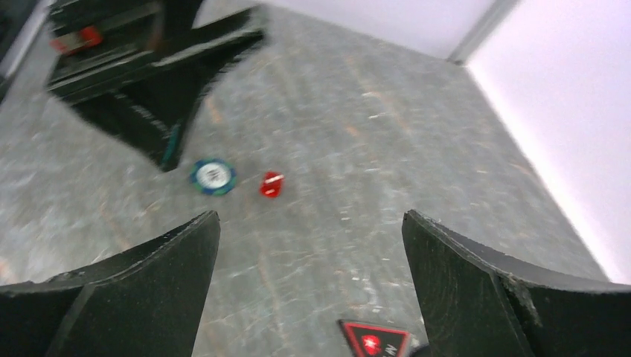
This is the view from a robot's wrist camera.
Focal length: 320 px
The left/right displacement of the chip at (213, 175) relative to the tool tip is 3.5 inches to the left.
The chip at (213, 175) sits 11.3 inches from the camera.
